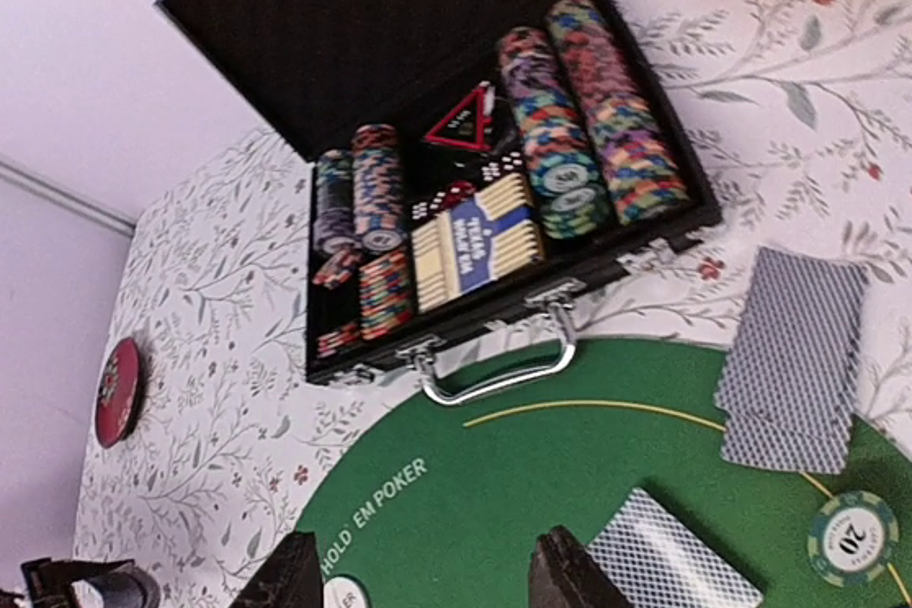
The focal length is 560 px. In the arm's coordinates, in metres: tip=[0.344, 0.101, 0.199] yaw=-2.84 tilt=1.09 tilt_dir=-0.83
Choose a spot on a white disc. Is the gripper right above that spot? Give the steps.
White disc: at (344, 595)
Going straight down, the gripper lands at: (682, 525)
Error right in the picture ≈ -0.226 m
Error up in the picture ≈ -0.033 m
Picture right, in the arm's axes = (cos(yaw), sin(yaw)) = (cos(-2.84), sin(-2.84)) = (-0.955, -0.297)
Picture up, in the arm's axes = (-sin(yaw), cos(yaw)) = (0.297, -0.955)
Move = error right × picture right + error up × picture up = -0.226 × (-0.955, -0.297) + (-0.033) × (0.297, -0.955) = (0.206, 0.099) m
Target = tip + move = (0.344, 0.101) + (0.206, 0.099) = (0.550, 0.200) m
Length of the move = √(0.206² + 0.099²) = 0.229 m
Lined up (within 0.02 m)? 0.229 ≥ 0.02, so no
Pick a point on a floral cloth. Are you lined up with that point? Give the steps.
Floral cloth: at (801, 85)
Going straight down, the gripper lands at: (682, 525)
Error right in the picture ≈ 0.128 m
Error up in the picture ≈ 0.214 m
Picture right, in the arm's axes = (cos(yaw), sin(yaw)) = (cos(-2.84), sin(-2.84)) = (-0.955, -0.297)
Picture up, in the arm's axes = (-sin(yaw), cos(yaw)) = (0.297, -0.955)
Move = error right × picture right + error up × picture up = 0.128 × (-0.955, -0.297) + 0.214 × (0.297, -0.955) = (-0.059, -0.242) m
Target = tip + move = (0.344, 0.101) + (-0.059, -0.242) = (0.285, -0.141) m
Length of the move = √((-0.059)² + (-0.242)²) = 0.249 m
Lined up (within 0.02 m)? 0.249 ≥ 0.02, so no
